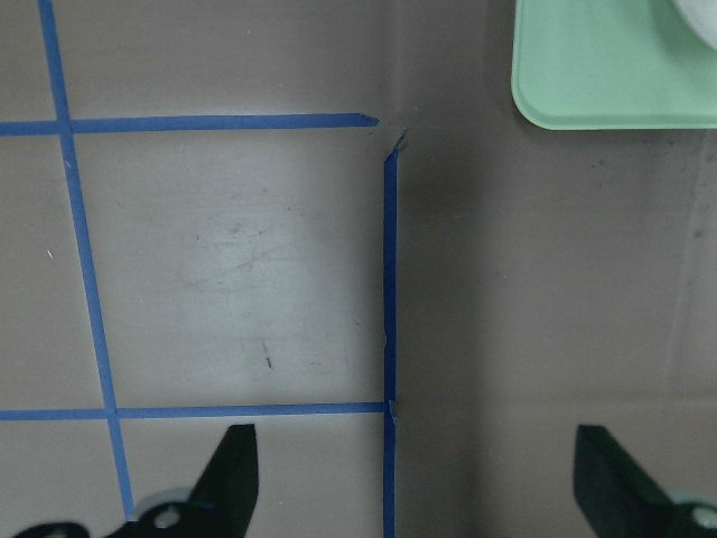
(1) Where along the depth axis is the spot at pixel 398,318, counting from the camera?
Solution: roughly 43.3cm
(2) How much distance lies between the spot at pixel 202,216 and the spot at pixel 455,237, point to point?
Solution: roughly 19.8cm
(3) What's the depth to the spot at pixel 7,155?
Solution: roughly 39.0cm
